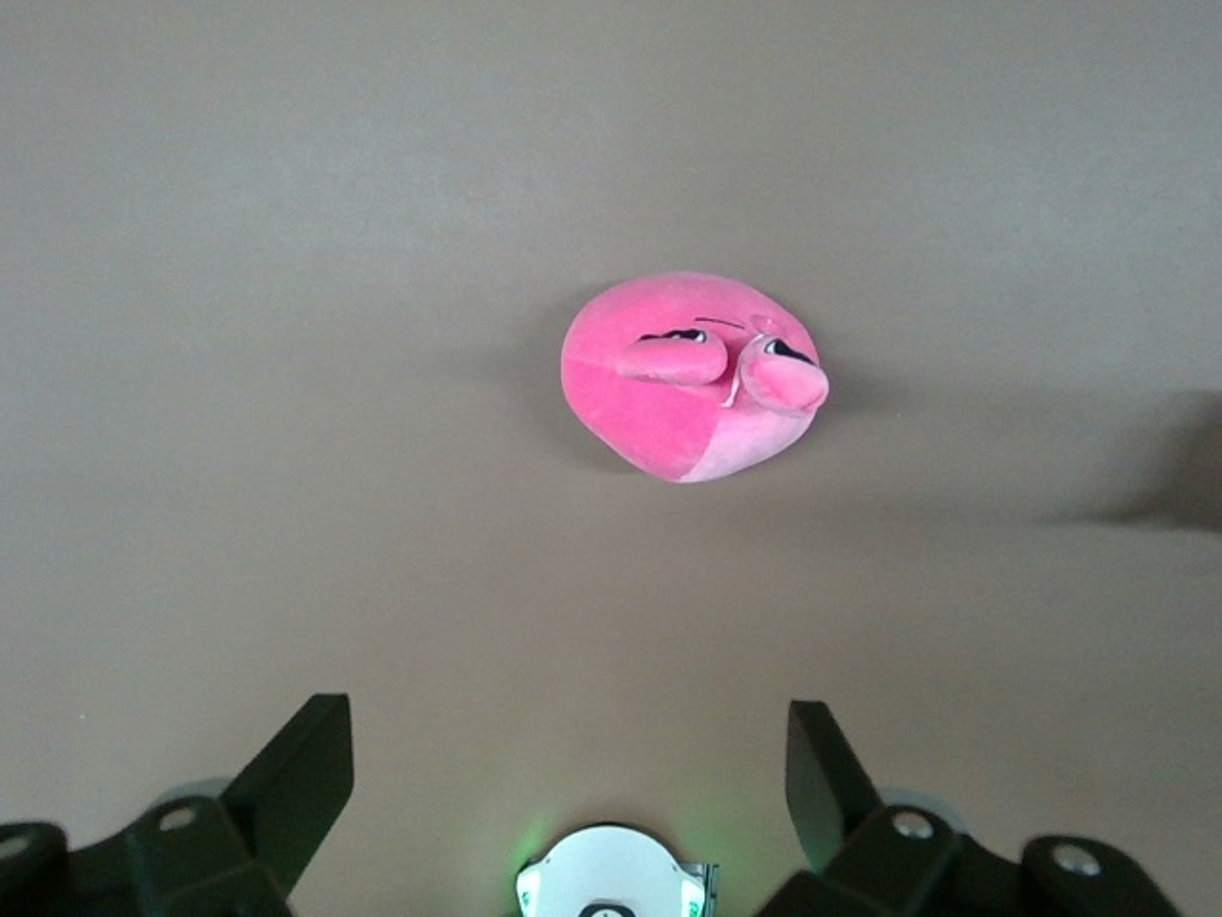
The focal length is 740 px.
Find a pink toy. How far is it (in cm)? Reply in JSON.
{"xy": [690, 371], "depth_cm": 41.5}
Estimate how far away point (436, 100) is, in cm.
54.9
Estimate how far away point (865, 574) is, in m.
0.625
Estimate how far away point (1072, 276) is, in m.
0.556
